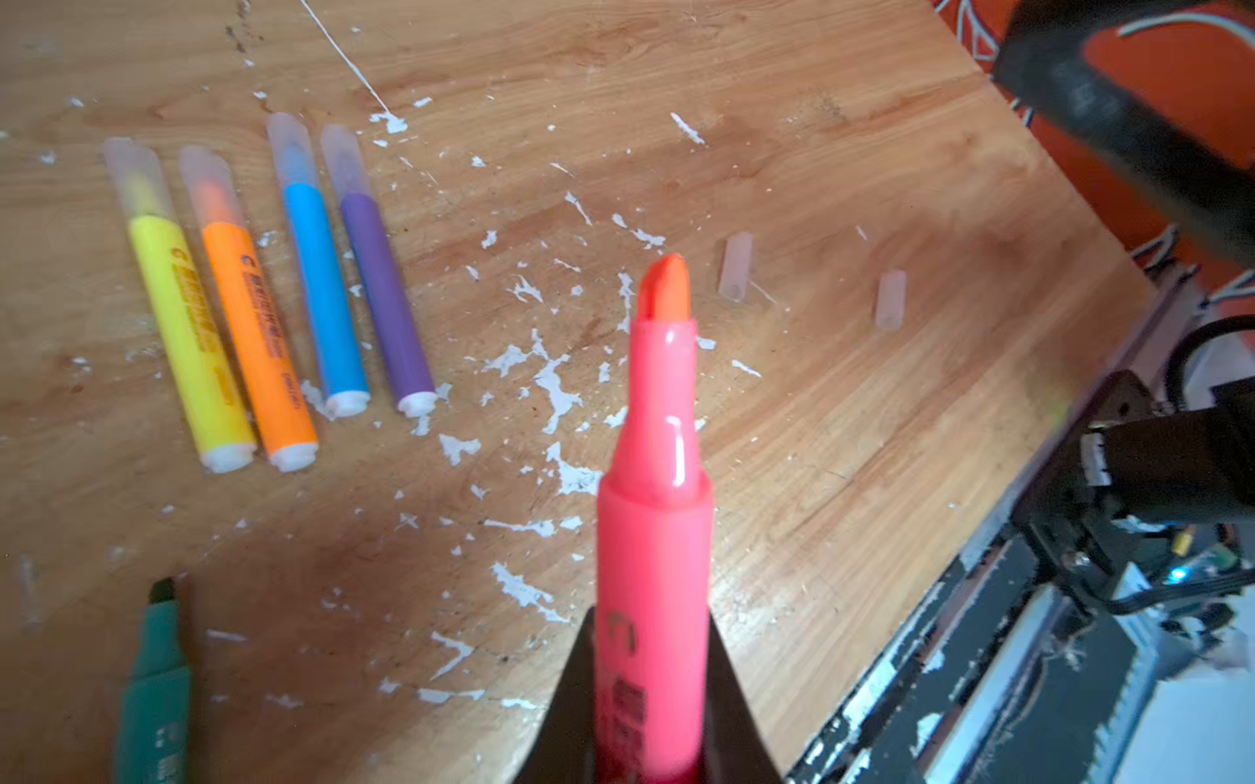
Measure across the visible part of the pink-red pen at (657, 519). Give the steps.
Actual span: about 1.5 cm
Edges: (596, 518), (713, 520)
Span in pixels = sqrt((713 - 596)^2 + (520 - 518)^2) = 117 px
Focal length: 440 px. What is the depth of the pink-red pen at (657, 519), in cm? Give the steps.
Distance from the camera = focal length * actual span / span in pixels = 440 * 1.5 / 117 = 5.6 cm
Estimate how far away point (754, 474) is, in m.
0.23
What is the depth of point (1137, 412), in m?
0.33
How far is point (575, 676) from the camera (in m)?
0.08
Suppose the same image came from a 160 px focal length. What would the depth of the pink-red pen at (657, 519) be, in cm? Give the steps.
Distance from the camera = focal length * actual span / span in pixels = 160 * 1.5 / 117 = 2.1 cm
